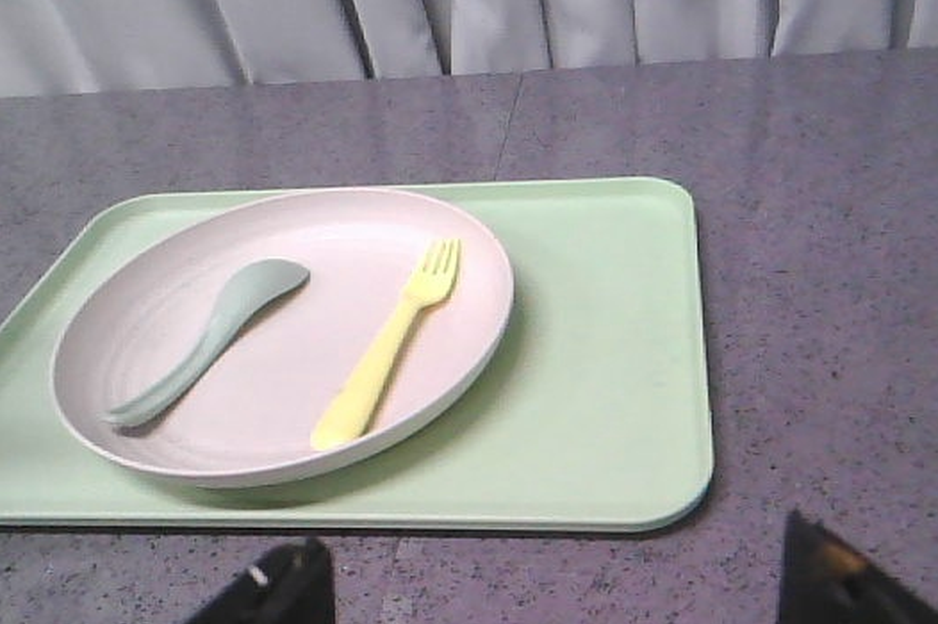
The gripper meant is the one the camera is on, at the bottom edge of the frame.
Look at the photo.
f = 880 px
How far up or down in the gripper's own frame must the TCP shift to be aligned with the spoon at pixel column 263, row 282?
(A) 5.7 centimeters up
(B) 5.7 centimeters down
B
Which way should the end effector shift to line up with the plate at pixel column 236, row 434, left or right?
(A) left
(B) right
A
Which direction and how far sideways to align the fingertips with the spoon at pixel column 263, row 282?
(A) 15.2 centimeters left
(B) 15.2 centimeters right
A
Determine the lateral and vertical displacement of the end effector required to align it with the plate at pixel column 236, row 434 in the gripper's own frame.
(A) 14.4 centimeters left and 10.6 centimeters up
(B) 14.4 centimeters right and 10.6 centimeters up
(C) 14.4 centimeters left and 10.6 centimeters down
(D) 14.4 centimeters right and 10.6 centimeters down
C
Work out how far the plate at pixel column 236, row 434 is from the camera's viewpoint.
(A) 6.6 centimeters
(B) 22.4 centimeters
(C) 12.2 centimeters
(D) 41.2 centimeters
D
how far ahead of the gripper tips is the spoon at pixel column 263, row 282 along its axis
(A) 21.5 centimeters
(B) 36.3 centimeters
B
